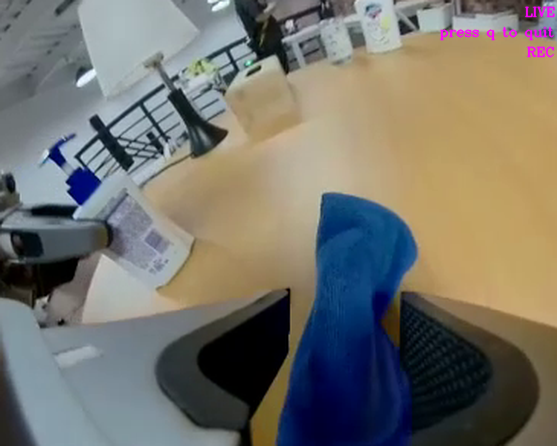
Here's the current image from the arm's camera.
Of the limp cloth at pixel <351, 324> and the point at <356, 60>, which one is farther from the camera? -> the point at <356, 60>
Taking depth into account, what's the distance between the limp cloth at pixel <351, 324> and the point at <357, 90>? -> 37.6 cm
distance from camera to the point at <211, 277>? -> 23.5 cm
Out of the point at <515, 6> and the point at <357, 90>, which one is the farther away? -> the point at <515, 6>
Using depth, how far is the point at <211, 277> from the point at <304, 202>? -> 11.7 cm
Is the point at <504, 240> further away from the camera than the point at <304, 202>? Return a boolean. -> false
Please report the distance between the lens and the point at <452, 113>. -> 19.1 cm
